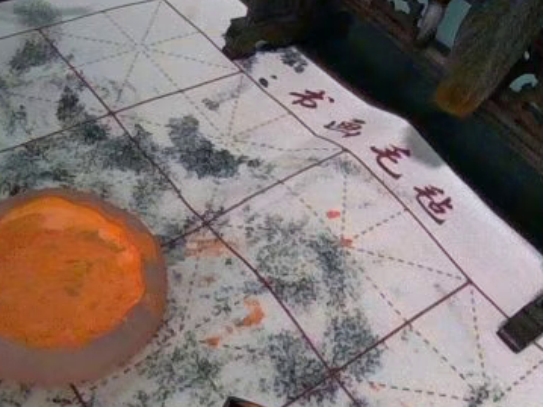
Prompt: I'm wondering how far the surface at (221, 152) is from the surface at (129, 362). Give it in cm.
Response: Approximately 14.3 cm.

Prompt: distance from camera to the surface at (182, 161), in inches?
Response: 13.2 in.

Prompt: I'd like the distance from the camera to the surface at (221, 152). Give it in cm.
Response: Roughly 34.6 cm from the viewpoint.

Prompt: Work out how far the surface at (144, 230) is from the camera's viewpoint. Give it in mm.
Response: I'd say 276 mm.

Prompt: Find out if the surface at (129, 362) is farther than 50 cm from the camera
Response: No

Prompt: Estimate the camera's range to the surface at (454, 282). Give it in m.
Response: About 0.309 m.

